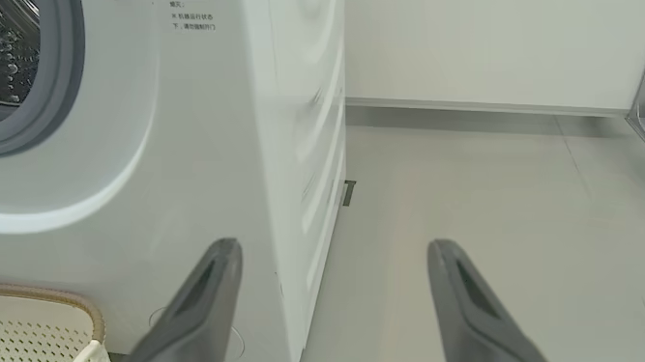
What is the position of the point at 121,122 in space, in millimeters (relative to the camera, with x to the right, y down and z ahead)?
(-161, -47, 377)

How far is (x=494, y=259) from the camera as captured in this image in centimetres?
72.6

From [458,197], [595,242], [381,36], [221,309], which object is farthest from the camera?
[381,36]

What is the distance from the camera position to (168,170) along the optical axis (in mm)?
379

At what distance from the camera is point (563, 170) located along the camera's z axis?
93.2 centimetres

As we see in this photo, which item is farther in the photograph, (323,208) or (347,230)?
(347,230)

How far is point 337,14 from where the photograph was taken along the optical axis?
62.2 cm

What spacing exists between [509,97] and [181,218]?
808 millimetres

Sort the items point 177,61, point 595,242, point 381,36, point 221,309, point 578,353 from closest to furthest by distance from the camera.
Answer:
1. point 221,309
2. point 177,61
3. point 578,353
4. point 595,242
5. point 381,36

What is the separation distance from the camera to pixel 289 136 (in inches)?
16.97

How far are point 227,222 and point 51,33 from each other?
0.637ft

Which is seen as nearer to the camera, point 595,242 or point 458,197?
point 595,242

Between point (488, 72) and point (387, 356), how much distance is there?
64.4cm

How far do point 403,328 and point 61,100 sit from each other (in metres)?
0.47

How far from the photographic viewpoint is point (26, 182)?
43.6 cm

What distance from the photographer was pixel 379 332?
2.001ft

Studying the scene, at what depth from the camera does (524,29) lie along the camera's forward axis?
3.025 ft

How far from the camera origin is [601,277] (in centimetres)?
69.4

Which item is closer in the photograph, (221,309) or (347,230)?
(221,309)

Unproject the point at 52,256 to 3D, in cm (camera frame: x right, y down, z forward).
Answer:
(-27.0, 7.5, 46.1)

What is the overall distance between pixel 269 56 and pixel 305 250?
10.05 inches

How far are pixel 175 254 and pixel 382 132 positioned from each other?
70.7cm

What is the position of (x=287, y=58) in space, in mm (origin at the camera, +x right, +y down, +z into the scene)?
(-30, -103, 403)
